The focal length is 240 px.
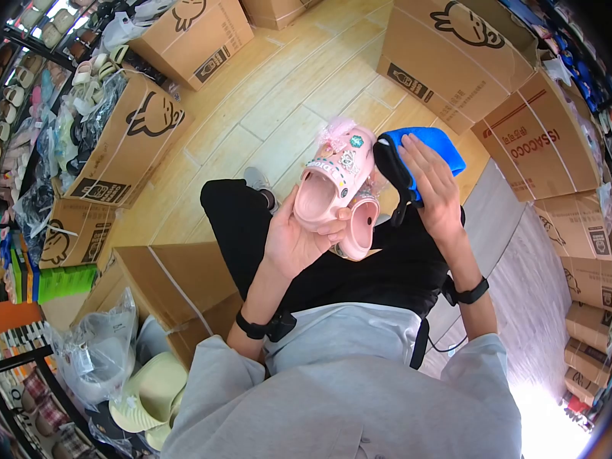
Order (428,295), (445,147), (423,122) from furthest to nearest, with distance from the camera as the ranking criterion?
(423,122), (428,295), (445,147)

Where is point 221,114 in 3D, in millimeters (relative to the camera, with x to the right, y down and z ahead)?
(-484, -682, 1194)

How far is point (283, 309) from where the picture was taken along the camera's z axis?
1.375ft

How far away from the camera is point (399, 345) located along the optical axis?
440 millimetres

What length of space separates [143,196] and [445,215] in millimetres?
1542

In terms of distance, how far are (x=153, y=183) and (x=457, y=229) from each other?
1.533m

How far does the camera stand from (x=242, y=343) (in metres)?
0.381

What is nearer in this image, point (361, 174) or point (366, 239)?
point (361, 174)

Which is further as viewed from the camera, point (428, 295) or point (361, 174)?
point (428, 295)

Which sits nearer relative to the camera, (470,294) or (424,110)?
(470,294)

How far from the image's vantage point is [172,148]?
1209 mm

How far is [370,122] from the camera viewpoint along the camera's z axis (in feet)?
3.632

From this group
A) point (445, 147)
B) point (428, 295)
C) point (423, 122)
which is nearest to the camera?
point (445, 147)

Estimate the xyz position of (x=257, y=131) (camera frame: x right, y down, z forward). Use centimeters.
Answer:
(-25.5, -53.5, 117.8)

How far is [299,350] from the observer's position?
0.421 m

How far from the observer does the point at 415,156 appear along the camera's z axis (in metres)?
0.278

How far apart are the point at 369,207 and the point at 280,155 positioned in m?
0.826

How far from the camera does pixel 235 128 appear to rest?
3.949 ft

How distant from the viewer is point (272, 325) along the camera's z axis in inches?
15.90

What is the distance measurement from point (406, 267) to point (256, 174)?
0.817 m

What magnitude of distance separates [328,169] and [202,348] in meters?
0.366

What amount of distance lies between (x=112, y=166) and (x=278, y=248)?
3.551ft

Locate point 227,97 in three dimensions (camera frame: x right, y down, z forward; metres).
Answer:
(-0.458, -0.795, 1.188)
